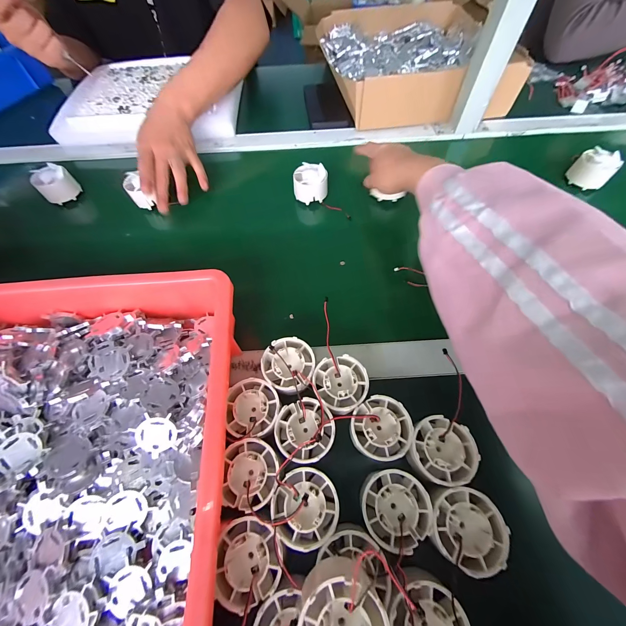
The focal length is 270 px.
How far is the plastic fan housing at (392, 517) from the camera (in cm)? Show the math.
Opposite edges: (395, 468), (395, 554)
Real span ~ 6.7 cm
Span in pixels = 554 - 468 = 86 px
Distance = focal length * real span / span in pixels = 270 * 6.7 / 86 = 21.0 cm
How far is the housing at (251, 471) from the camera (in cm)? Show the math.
Opposite edges: (248, 438), (248, 512)
Real span ~ 6.3 cm
Span in pixels = 512 - 438 = 74 px
Distance = focal length * real span / span in pixels = 270 * 6.3 / 74 = 23.0 cm
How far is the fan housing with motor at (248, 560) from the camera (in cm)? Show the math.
Opposite edges: (248, 515), (241, 616)
Real span ~ 7.4 cm
Span in pixels = sqrt((248 - 241)**2 + (616 - 515)**2) = 101 px
Distance = focal length * real span / span in pixels = 270 * 7.4 / 101 = 19.8 cm
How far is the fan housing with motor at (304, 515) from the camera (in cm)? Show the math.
Opposite edges: (304, 466), (304, 553)
Real span ~ 6.9 cm
Span in pixels = 553 - 466 = 87 px
Distance = focal length * real span / span in pixels = 270 * 6.9 / 87 = 21.4 cm
